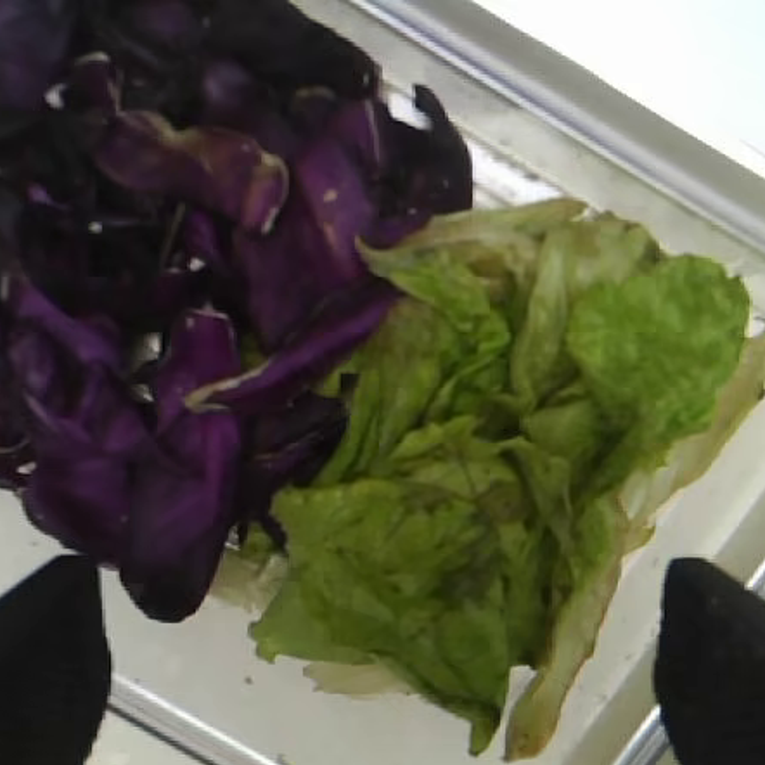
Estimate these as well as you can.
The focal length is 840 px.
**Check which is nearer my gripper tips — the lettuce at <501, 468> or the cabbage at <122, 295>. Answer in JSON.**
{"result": "lettuce"}

